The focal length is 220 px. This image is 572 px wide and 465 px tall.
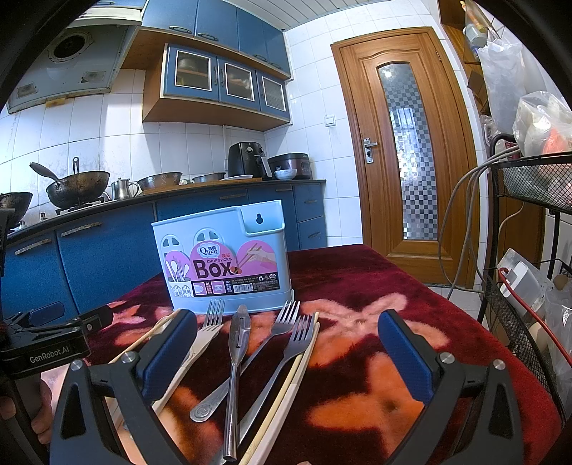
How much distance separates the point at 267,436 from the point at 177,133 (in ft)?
5.031

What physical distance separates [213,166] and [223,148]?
0.171m

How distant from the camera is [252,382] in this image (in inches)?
5.90

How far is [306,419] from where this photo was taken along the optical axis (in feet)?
0.358

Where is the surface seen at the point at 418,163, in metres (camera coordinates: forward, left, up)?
(1.183, -0.867, 0.559)

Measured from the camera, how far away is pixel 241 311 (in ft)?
0.854

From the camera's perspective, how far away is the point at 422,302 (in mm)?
236

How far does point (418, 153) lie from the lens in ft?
3.802

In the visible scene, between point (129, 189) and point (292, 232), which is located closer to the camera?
point (129, 189)

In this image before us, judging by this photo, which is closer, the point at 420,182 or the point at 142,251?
the point at 142,251

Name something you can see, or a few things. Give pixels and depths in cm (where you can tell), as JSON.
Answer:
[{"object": "black wire rack", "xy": [529, 250]}, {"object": "steel knife", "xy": [238, 343], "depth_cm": 19.4}, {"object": "wooden door", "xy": [404, 150], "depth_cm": 121.2}]

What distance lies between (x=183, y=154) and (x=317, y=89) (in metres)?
1.144

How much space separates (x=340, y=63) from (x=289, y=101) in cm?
55.5

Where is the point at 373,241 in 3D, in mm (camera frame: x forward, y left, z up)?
(1513, -634, 47)

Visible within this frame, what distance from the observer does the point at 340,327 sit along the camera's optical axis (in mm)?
217

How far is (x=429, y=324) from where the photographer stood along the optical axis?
0.580 ft

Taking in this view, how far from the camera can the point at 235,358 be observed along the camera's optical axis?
6.66 inches

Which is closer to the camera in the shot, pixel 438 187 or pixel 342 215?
pixel 438 187
